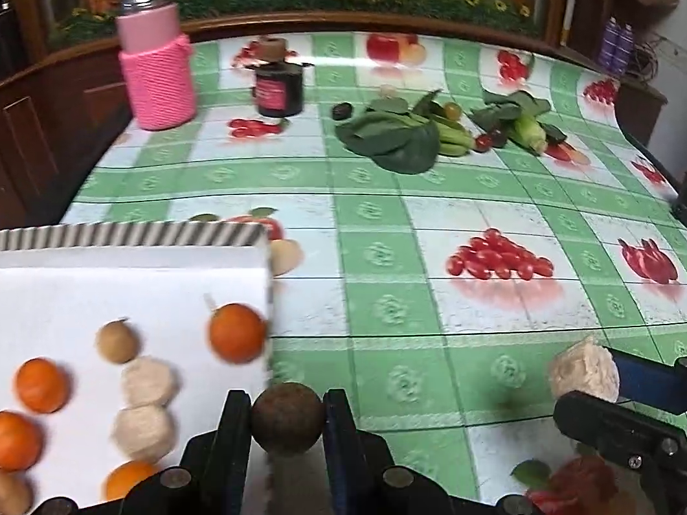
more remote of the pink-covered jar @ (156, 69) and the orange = The pink-covered jar.
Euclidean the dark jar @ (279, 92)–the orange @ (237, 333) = 32.1 cm.
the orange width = 3.3 cm.
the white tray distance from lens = 25.0 cm.
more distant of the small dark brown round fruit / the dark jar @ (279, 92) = The dark jar.
